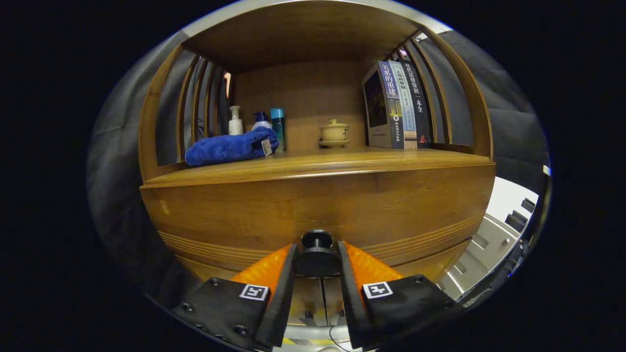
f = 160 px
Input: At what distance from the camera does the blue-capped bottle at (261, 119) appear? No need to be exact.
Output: 43 cm.
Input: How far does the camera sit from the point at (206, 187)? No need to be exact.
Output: 14 cm.
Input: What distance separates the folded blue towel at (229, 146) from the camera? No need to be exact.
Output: 25 cm.
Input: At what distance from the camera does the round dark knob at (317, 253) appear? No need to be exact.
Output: 11 cm.
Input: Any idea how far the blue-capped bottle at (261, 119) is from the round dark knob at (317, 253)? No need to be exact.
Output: 46 cm.
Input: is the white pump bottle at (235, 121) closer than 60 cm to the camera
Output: Yes.
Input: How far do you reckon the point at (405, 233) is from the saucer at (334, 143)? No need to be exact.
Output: 32 cm.
